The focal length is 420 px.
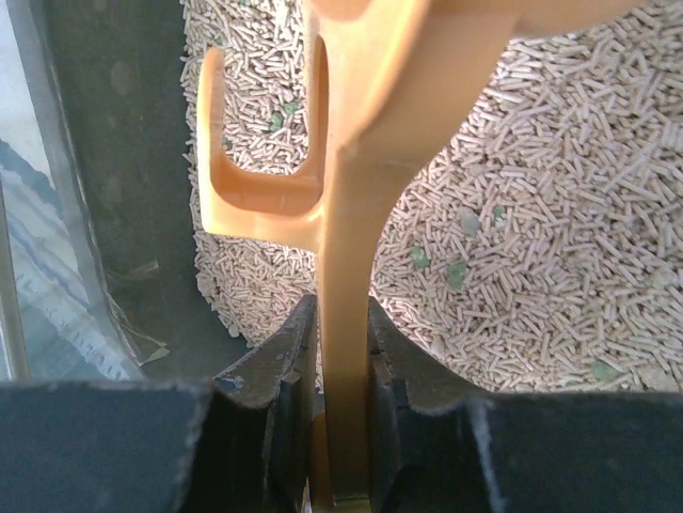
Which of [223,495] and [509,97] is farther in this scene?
[509,97]

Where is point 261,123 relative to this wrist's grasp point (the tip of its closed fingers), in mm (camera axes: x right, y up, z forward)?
(-29, 66, 4)

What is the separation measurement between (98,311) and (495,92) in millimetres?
170

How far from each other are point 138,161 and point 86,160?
19 mm

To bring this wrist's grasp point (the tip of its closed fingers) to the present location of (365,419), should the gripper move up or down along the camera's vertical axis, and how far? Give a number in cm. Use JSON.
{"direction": "down", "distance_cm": 1.9}

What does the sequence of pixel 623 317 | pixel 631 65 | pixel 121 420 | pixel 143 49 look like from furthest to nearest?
pixel 143 49, pixel 623 317, pixel 631 65, pixel 121 420

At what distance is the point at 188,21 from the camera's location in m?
0.15

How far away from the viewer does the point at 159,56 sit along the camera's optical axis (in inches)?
5.94

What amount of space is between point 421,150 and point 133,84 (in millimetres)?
128

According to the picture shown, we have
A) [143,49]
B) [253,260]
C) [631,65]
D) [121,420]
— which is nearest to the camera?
[121,420]

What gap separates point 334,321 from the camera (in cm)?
8.5

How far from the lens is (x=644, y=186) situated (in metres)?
0.11

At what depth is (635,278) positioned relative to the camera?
4.45 inches

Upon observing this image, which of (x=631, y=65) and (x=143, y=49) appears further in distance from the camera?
(x=143, y=49)

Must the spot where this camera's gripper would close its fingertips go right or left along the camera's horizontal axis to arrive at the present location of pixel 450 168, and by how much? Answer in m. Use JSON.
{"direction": "right", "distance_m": 0.035}

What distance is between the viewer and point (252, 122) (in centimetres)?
15.5

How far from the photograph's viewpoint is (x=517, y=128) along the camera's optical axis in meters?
0.12

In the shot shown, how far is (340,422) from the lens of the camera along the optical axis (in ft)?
0.30

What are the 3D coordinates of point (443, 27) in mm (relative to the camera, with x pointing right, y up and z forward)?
(12, 28, 52)

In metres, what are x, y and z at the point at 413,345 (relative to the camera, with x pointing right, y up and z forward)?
(0.017, -0.022, 0.101)

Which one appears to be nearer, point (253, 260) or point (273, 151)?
point (273, 151)

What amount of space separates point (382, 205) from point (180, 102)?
0.13 metres

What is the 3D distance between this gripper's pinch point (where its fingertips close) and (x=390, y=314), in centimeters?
2.4

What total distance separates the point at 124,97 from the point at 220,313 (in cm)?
11.2

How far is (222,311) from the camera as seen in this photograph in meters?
0.21

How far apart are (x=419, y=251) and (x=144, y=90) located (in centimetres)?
11.6

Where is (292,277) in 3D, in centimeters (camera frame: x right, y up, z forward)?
(-2.3, -0.9, 18.1)
